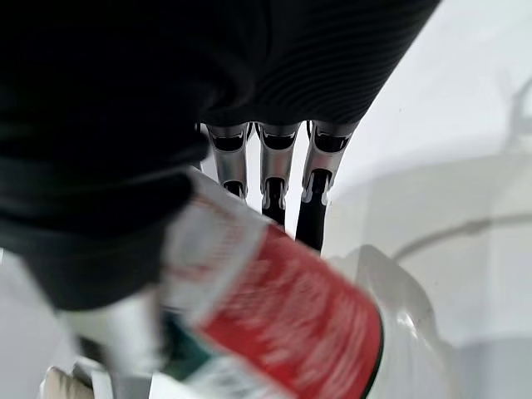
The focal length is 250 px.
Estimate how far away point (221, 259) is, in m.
0.068
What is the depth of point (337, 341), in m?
0.064
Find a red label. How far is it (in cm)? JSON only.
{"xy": [291, 316], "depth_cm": 6.4}
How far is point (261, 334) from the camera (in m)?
0.060
